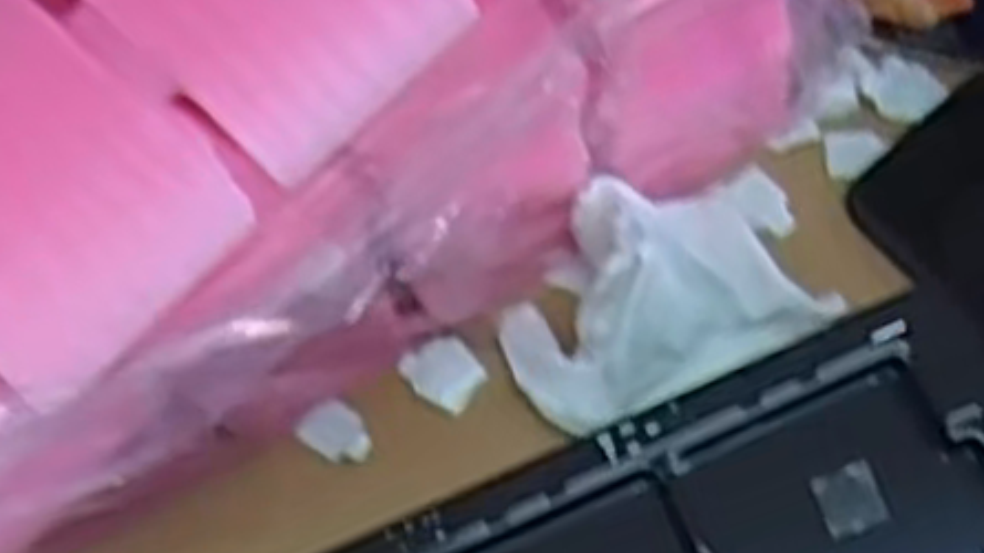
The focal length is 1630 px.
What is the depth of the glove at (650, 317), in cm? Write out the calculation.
Endpoints: (501, 352), (794, 216)
Actual size ≈ 11.3 cm
Size in pixels = √((794 - 501)² + (352 - 216)²) = 323 px
Depth = focal length × actual size / size in pixels = 1630 × 11.3 / 323 = 57.0 cm
